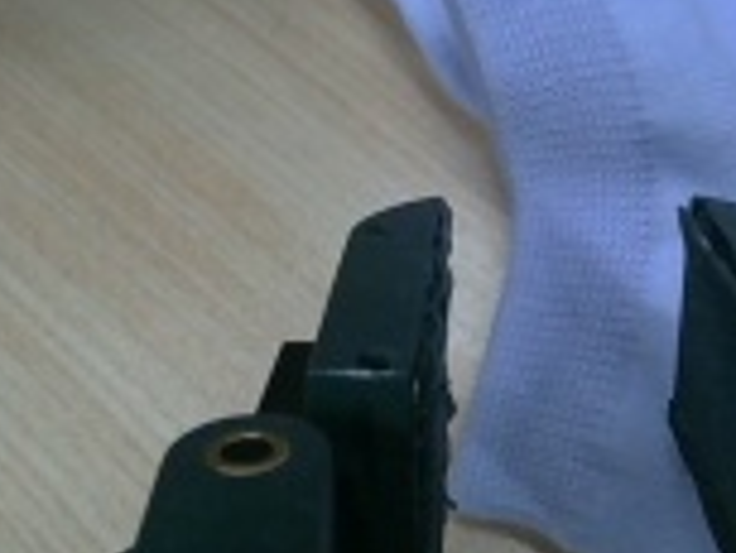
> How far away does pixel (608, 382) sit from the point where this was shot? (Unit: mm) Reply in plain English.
Its depth is about 118 mm.
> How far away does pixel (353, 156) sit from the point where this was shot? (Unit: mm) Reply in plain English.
Its depth is about 143 mm.
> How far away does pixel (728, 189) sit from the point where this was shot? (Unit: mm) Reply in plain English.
Its depth is about 122 mm.
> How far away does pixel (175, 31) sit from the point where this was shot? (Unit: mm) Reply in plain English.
Its depth is about 157 mm.
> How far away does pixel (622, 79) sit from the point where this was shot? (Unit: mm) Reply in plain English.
Its depth is about 121 mm.
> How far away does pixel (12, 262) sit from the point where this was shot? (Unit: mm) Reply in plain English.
Its depth is about 145 mm.
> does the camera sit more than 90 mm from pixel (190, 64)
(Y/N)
Y
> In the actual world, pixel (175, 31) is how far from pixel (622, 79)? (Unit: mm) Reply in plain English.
Around 70 mm, point to point.
